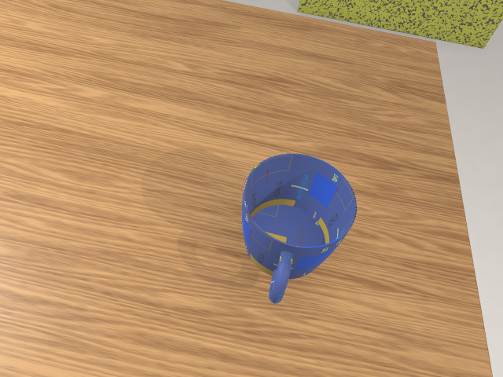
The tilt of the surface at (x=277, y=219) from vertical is 90°.
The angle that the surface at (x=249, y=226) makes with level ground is 87°.
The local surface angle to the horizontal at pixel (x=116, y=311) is 0°.
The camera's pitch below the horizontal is 53°.
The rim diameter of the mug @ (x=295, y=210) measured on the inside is 88mm.
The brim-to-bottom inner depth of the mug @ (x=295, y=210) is 66mm.
